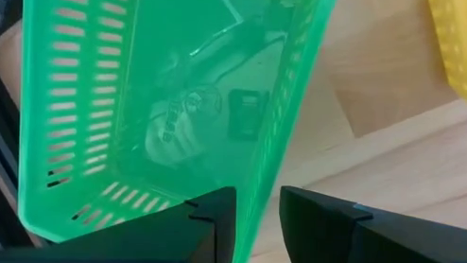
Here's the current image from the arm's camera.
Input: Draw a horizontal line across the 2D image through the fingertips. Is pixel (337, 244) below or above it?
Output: Pixel (337, 244) appears below the fingertips in the 2D image.
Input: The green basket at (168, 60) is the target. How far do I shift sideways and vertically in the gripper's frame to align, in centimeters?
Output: It's 4.2 cm to the left and 4.6 cm up.
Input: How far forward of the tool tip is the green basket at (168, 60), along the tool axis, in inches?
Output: About 2.7 in.
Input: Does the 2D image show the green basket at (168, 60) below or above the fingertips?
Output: The green basket at (168, 60) appears above the fingertips in the 2D image.
